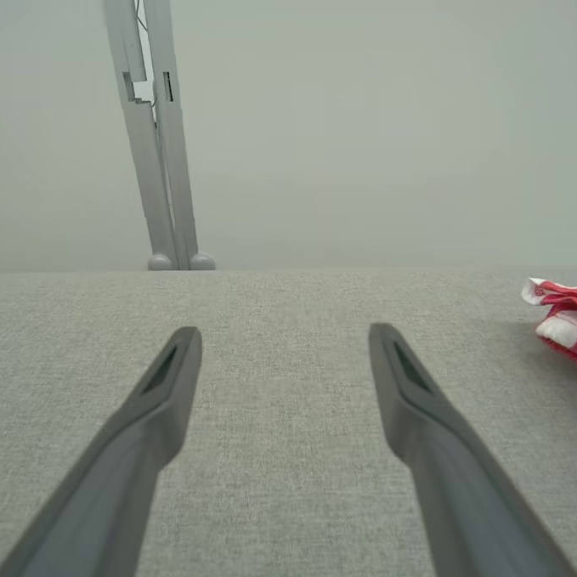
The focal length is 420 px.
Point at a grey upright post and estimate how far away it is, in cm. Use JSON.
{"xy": [148, 144], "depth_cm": 59.9}
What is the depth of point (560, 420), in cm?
22.7
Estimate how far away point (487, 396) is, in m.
0.241
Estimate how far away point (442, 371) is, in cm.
25.8
